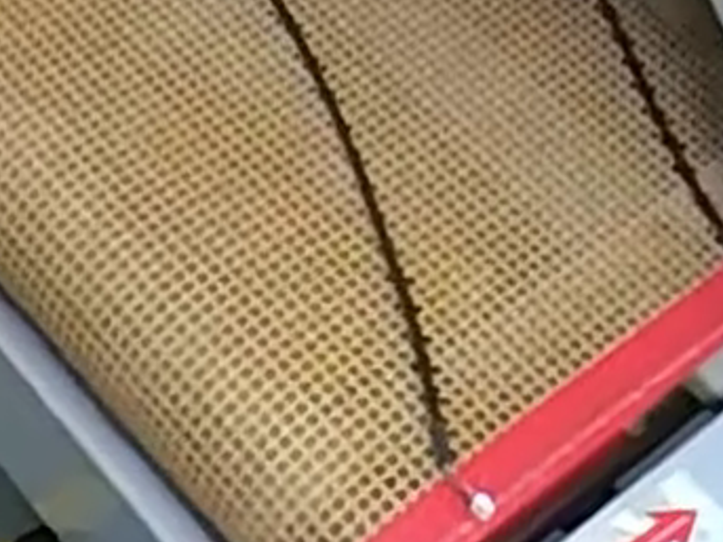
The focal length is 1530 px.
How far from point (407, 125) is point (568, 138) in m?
0.057

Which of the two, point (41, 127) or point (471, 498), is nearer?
point (471, 498)

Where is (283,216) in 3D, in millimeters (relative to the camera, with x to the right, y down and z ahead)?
(-26, -18, 508)

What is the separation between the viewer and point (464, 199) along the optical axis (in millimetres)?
533

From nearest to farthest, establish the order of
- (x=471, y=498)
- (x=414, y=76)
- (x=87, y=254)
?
(x=471, y=498) < (x=87, y=254) < (x=414, y=76)

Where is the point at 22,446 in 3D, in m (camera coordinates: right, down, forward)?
(-0.131, 0.067, 0.581)

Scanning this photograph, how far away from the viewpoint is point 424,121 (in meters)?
0.551

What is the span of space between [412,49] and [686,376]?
0.160 metres

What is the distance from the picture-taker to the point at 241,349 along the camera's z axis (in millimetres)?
477

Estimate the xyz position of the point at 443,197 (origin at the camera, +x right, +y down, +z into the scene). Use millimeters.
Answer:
(28, -25, 533)

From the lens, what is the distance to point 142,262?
494 millimetres

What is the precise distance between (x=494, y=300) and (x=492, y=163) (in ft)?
0.194

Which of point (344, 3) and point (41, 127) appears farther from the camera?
point (344, 3)

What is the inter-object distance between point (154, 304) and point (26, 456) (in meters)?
0.135

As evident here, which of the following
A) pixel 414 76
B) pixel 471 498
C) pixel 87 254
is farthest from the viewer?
pixel 414 76

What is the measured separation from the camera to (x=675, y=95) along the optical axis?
1.861ft

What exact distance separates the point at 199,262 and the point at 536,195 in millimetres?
121

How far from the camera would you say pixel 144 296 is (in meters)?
0.486

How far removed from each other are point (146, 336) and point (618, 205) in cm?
17.2

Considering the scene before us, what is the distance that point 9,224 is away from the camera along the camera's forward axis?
50.4 centimetres

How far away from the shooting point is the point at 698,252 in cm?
52.3

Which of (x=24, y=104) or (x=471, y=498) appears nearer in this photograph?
(x=471, y=498)

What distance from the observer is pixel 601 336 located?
0.501 m
